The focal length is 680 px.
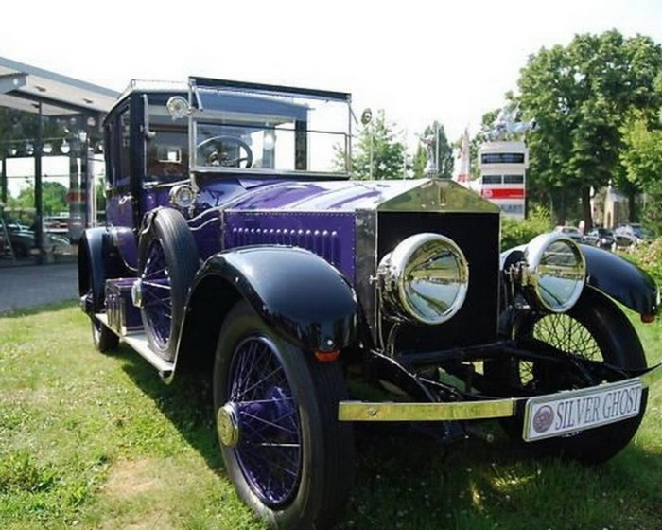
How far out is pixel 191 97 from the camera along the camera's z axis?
439 centimetres

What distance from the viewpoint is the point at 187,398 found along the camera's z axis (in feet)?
14.6

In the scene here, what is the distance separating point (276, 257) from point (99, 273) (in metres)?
3.20

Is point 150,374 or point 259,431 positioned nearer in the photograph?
point 259,431

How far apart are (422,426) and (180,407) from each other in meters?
1.97

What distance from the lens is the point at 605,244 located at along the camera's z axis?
30953 millimetres

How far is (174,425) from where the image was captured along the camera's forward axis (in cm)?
405

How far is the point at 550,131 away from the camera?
34.3 metres

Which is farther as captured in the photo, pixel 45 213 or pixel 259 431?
pixel 45 213

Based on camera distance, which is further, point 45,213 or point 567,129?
point 567,129

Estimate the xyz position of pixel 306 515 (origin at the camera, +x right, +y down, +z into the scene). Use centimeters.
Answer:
(-9, 95, 257)

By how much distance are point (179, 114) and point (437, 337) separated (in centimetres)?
207

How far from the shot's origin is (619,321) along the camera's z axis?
3602mm

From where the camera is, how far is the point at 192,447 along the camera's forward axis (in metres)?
3.73

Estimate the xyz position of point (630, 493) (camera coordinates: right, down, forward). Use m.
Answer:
(1.43, 1.09, 3.23)

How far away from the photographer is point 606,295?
3.67 m

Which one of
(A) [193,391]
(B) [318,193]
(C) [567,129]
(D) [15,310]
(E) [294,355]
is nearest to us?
(E) [294,355]

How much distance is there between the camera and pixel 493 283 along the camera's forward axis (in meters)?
3.42

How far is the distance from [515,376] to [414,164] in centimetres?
734

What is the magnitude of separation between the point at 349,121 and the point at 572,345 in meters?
2.30

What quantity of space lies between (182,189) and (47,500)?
1927mm

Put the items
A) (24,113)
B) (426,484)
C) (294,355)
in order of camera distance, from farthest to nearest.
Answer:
(24,113) → (426,484) → (294,355)

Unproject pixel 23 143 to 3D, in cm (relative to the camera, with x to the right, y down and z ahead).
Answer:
(-678, -268, 1493)
